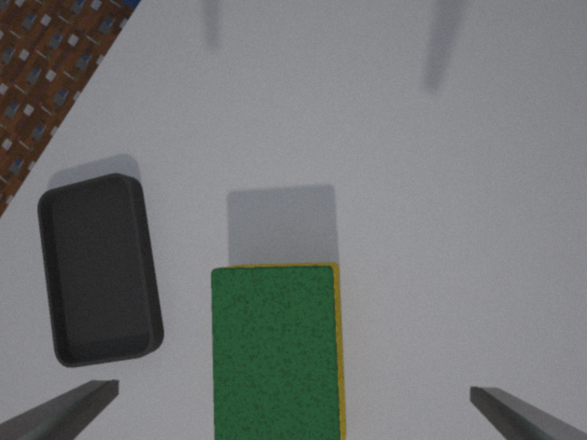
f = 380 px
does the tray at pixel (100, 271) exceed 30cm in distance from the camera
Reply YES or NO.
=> NO
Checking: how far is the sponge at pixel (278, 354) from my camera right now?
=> 19.4cm
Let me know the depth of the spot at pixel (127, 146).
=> 26.5cm
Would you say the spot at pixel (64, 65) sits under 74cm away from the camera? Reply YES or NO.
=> NO
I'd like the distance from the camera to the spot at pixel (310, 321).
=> 19.1cm
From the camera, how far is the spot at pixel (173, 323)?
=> 25.0cm
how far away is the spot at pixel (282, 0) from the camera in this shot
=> 24.7cm
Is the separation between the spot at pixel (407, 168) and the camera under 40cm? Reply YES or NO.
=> YES
